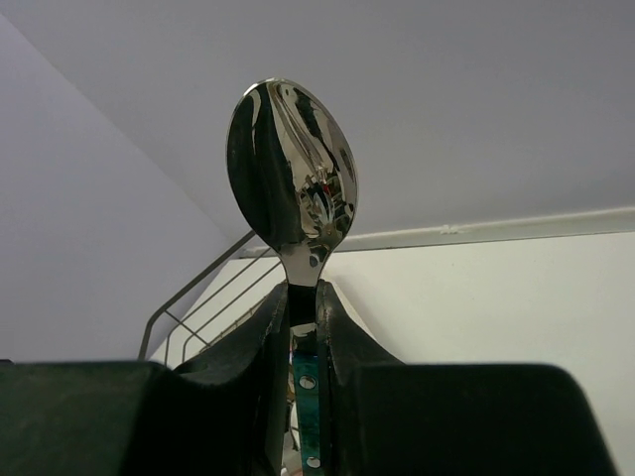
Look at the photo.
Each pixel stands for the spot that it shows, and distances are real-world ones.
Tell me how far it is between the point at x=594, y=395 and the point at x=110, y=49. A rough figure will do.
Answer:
about 81 cm
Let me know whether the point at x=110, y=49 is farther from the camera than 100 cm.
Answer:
no
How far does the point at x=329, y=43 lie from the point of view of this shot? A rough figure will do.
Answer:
about 44 cm
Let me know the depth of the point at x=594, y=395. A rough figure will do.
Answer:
about 29 cm
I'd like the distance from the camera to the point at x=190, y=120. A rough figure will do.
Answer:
about 70 cm
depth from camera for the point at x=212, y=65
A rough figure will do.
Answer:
about 57 cm
